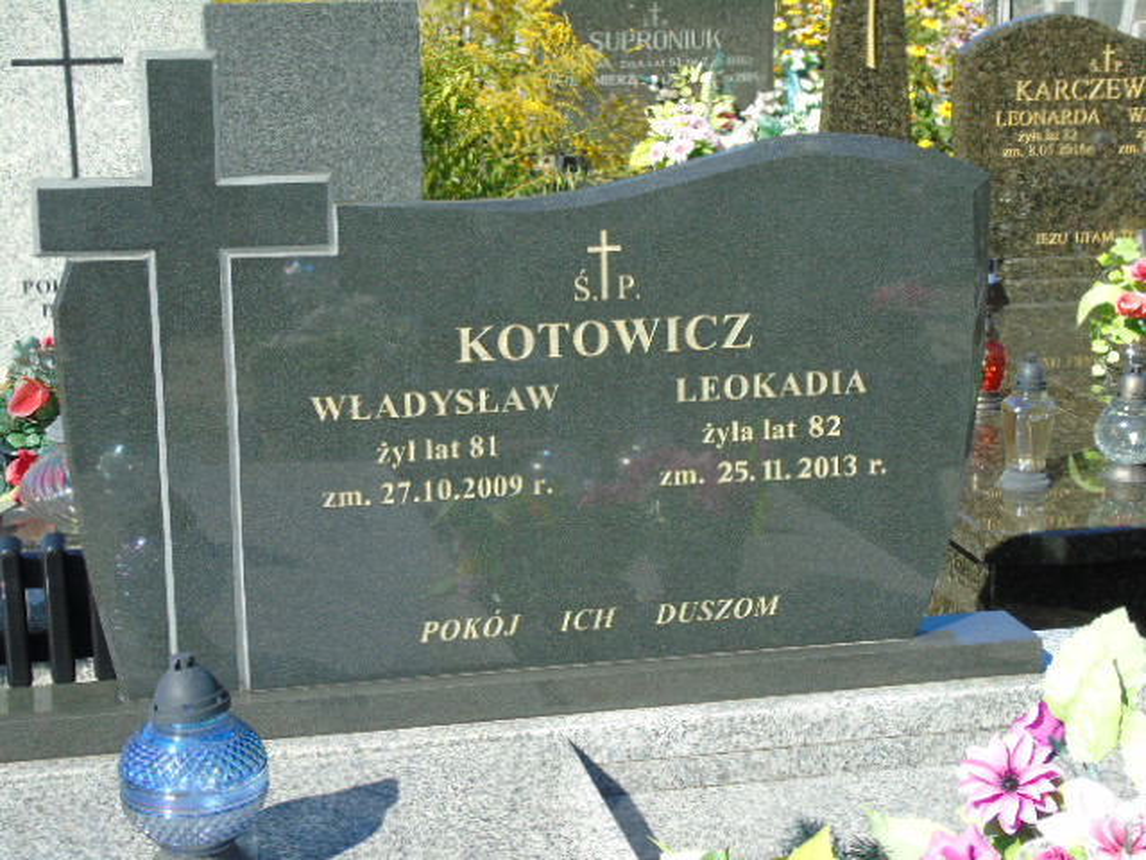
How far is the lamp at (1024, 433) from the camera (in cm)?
362.0
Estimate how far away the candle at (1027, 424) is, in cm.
362.0
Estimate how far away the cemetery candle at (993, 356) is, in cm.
420.0
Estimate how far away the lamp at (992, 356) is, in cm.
420.0
